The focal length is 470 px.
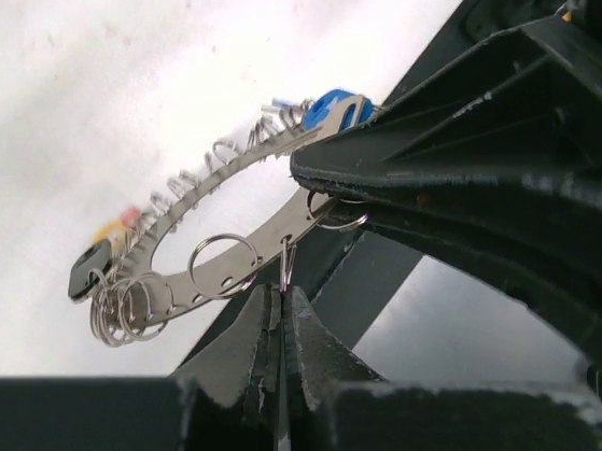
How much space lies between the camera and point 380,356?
0.454m

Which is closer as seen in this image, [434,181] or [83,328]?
[434,181]

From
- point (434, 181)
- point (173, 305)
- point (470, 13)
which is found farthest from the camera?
point (470, 13)

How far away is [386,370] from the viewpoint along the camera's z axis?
458 mm

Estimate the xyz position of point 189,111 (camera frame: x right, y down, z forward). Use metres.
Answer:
(-0.088, -0.089, 0.366)

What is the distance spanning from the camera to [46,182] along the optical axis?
13.41 inches

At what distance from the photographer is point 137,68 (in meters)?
0.350

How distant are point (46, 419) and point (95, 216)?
35.3 centimetres

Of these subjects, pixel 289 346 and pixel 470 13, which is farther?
pixel 470 13

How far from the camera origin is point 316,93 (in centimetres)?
39.7

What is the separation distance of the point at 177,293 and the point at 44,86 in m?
0.250

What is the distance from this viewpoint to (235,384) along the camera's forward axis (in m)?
0.071

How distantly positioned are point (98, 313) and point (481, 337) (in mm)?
424

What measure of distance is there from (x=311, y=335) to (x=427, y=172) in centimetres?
5.1

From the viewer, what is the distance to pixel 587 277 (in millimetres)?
98

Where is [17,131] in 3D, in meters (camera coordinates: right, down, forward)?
(-0.204, -0.067, 0.330)

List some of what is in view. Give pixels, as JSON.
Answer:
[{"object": "keyring", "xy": [224, 266]}]

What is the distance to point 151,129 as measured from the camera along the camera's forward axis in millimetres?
359
